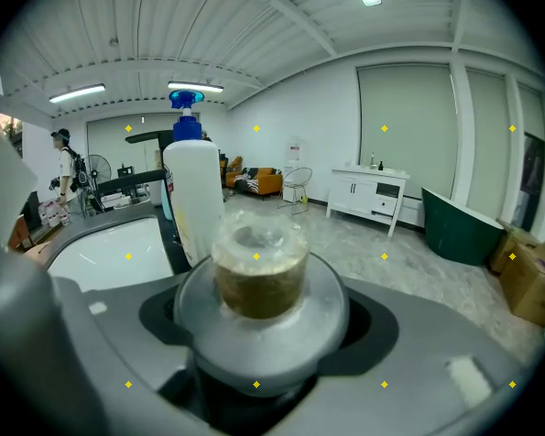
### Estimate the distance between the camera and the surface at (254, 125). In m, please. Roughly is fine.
3.4 m

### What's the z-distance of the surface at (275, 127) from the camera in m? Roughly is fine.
2.9 m

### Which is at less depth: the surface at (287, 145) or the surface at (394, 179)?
the surface at (394, 179)

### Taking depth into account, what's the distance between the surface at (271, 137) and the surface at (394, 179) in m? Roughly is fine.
2.8 m

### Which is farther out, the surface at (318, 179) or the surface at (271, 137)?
the surface at (271, 137)

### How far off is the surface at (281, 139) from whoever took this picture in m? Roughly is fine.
2.9 m

